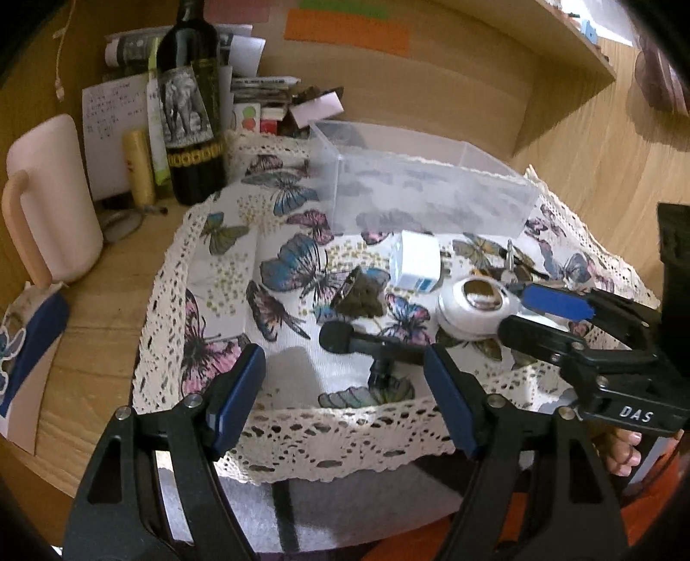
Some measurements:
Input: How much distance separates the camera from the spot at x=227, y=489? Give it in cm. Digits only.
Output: 8.3
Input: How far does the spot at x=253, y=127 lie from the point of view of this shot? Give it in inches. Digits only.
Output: 11.3
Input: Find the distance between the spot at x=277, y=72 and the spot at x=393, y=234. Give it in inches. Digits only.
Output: 13.3
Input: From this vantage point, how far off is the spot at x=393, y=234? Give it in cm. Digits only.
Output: 24.5
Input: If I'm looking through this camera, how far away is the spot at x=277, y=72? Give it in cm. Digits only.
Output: 32.1
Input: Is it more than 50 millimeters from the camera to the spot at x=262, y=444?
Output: yes
